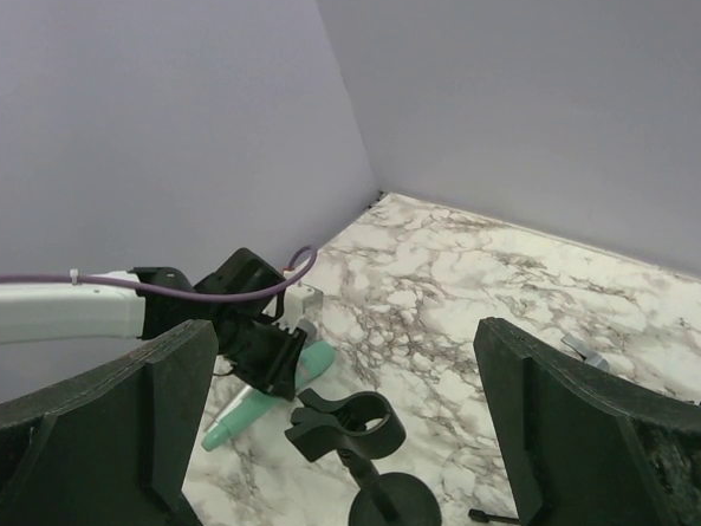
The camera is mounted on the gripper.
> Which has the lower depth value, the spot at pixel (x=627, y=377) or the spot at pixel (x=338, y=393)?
It looks like the spot at pixel (x=627, y=377) is nearer.
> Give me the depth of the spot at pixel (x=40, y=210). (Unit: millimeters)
About 694mm from the camera.
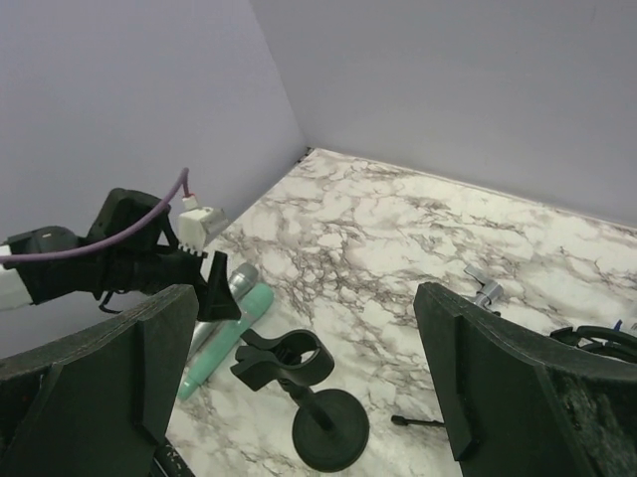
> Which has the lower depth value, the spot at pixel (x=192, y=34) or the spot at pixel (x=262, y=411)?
It looks like the spot at pixel (x=262, y=411) is nearer.
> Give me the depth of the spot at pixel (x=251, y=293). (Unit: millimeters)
About 713mm from the camera.
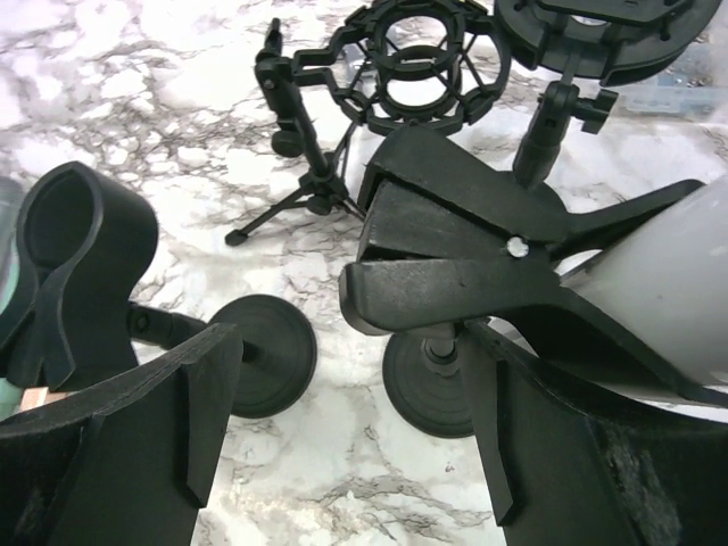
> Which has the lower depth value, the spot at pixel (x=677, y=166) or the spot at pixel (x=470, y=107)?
It looks like the spot at pixel (x=470, y=107) is nearer.
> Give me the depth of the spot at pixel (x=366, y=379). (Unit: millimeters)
About 385mm from the camera.
